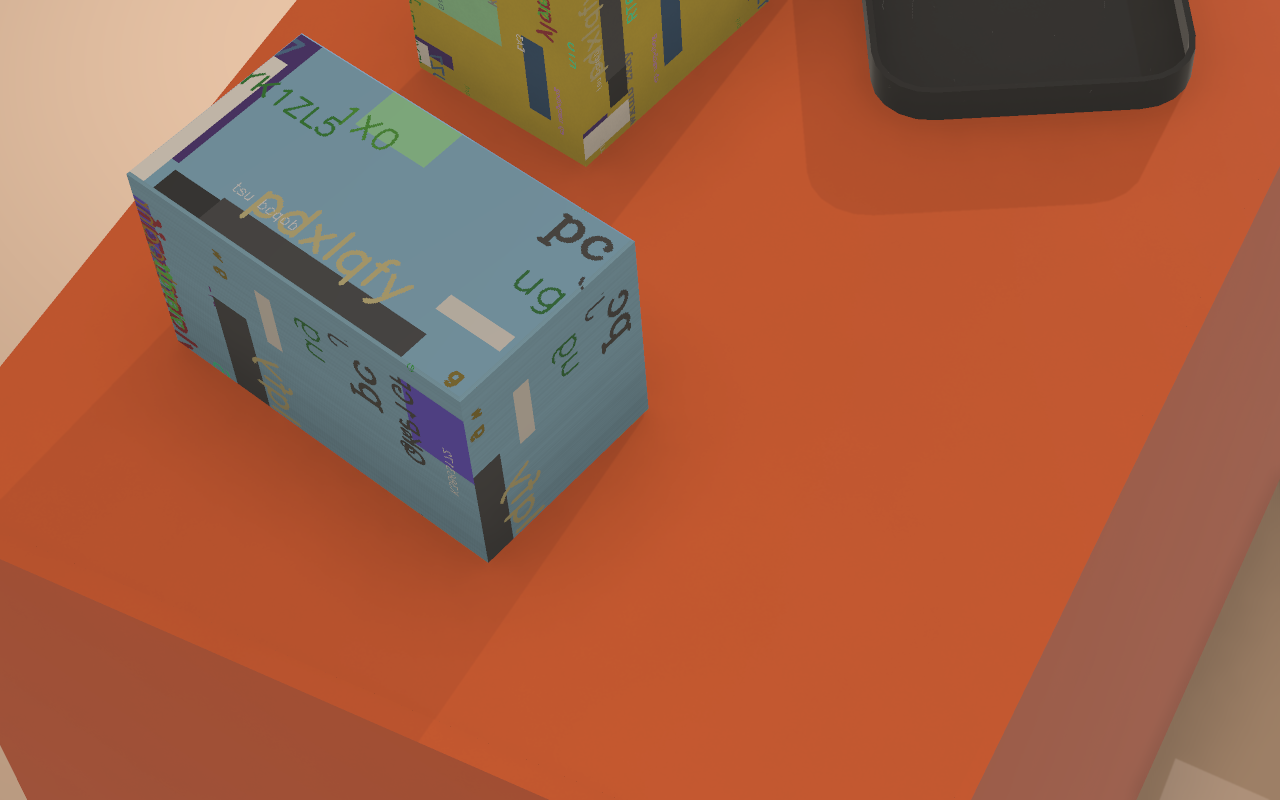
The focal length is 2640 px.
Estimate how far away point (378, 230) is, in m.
0.70
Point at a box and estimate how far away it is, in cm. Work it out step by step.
Position in the image: (397, 291)
Edges: (181, 130), (614, 440)
Apparent size = √((614 − 181)² + (440 − 130)²) = 533 px
Physical size ≈ 14.8 cm
Distance = focal length × physical size / apparent size = 2640 × 14.8 / 533 = 73.3 cm
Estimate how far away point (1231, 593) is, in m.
1.14
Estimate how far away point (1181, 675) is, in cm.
107.6
